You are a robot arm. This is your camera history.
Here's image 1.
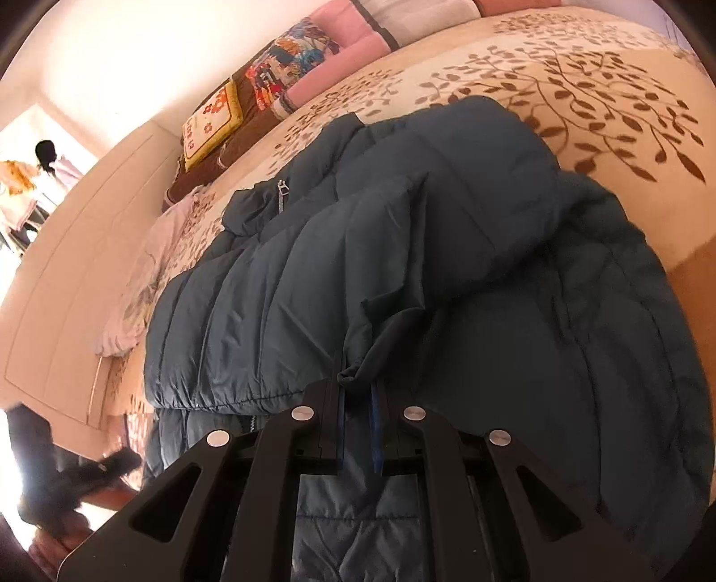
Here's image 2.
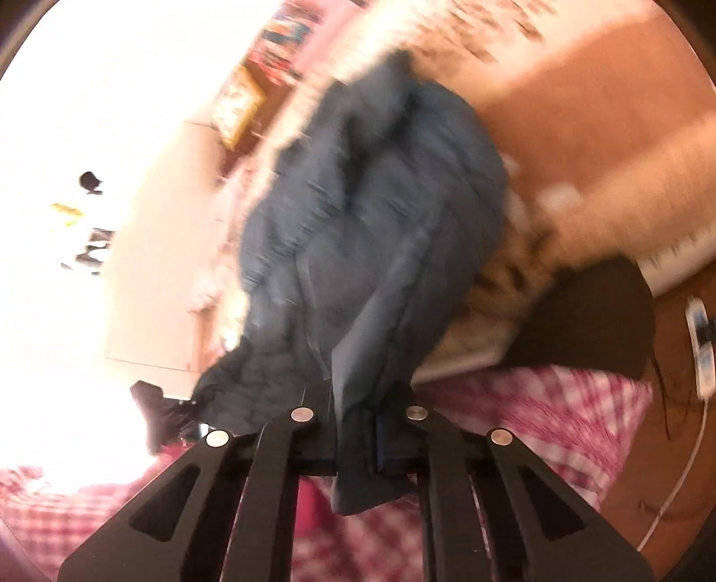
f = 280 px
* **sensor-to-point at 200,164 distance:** 137 centimeters.
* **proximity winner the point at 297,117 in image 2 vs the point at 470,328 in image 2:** The point at 470,328 in image 2.
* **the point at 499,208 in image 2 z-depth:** 17 centimeters.
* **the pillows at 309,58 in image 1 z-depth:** 68 centimeters.
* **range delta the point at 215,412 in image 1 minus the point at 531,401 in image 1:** 10 centimeters.
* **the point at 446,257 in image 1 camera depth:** 13 centimeters.
